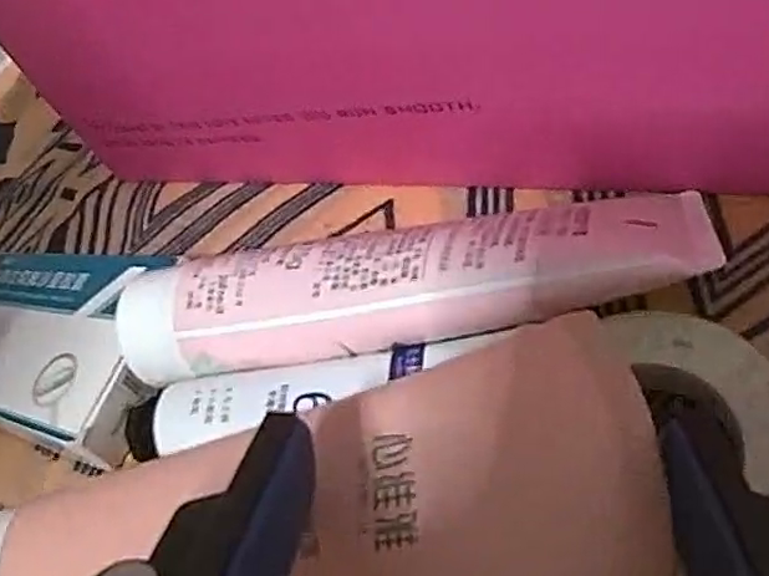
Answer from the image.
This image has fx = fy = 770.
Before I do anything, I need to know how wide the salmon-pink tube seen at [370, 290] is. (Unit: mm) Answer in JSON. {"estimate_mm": 25}
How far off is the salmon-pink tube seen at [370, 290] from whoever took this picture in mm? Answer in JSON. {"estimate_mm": 160}
